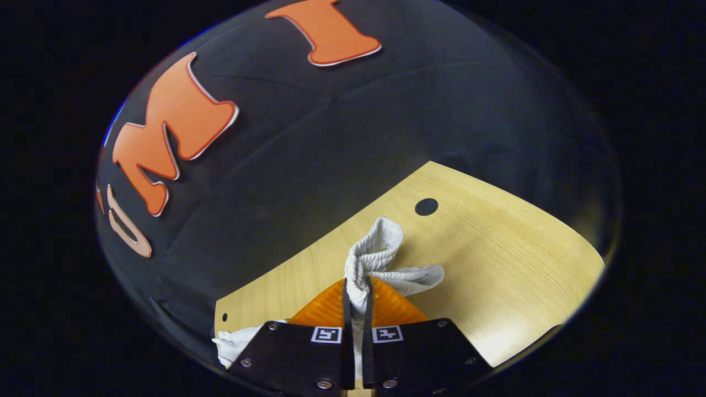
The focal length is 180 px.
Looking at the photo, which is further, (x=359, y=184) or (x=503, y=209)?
(x=359, y=184)

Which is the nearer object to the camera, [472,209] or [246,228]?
[472,209]

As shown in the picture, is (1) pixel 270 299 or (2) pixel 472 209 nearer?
(2) pixel 472 209

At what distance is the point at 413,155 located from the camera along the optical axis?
15.12 inches

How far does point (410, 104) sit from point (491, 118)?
0.252 meters

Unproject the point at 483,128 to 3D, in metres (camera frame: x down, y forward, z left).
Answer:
(-0.240, 0.361, -0.371)

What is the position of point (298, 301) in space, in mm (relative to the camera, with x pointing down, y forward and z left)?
(195, 253, 97)

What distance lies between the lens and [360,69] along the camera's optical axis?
244 millimetres

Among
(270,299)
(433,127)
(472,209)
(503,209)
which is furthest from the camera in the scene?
(433,127)

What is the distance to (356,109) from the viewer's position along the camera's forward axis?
0.284 m

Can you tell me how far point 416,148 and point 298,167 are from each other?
26.7 cm

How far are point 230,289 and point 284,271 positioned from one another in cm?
22.0

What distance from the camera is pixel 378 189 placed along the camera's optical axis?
384 millimetres

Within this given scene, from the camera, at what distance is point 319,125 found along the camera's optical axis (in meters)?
0.273

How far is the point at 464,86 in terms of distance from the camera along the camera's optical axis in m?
0.300

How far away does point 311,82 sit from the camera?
225 mm

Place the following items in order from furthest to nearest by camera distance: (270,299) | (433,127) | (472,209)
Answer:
1. (433,127)
2. (270,299)
3. (472,209)

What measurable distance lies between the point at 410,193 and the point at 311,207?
0.200 meters

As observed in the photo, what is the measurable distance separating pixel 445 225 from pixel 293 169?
0.887ft

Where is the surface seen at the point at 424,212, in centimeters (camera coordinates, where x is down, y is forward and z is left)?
(1.8, 28.4, -12.0)

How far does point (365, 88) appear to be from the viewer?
27.0 cm

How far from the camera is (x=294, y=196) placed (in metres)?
0.314

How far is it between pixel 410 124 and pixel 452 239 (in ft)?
0.940
